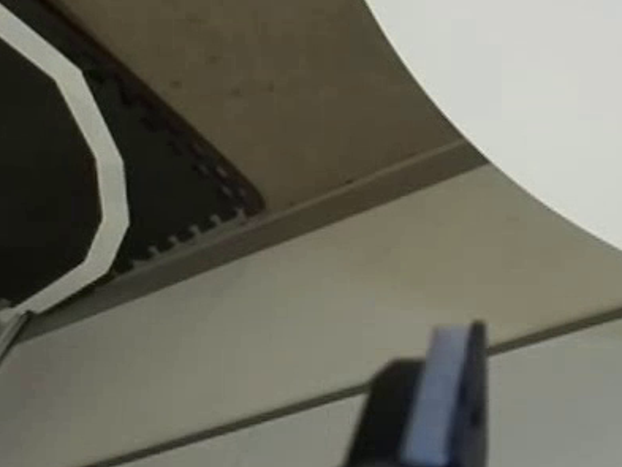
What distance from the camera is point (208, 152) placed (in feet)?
6.83

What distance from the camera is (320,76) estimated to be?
192.2cm

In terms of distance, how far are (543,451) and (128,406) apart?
85.8 centimetres

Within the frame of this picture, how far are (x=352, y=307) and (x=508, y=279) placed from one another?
0.923 feet

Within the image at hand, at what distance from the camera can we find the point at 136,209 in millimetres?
2218

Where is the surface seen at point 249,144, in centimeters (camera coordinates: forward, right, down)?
(207.2, -9.9, -15.3)

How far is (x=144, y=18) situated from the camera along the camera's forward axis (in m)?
1.96

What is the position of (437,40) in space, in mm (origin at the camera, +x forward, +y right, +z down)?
(939, 102, -156)

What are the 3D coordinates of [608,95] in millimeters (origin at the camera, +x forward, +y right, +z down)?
(916, 238, -112)

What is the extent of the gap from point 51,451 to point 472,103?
1199 mm

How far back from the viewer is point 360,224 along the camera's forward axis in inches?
73.76

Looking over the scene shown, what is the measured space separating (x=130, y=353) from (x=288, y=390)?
0.50 m

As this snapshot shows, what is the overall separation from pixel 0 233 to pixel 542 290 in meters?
1.25

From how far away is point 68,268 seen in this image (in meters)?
2.35

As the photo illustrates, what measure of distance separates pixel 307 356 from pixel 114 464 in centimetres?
33.7

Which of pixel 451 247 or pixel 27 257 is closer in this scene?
pixel 451 247

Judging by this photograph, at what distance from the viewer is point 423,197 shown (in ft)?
5.93

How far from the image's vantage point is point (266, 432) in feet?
5.19

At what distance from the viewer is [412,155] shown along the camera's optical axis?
1952 millimetres
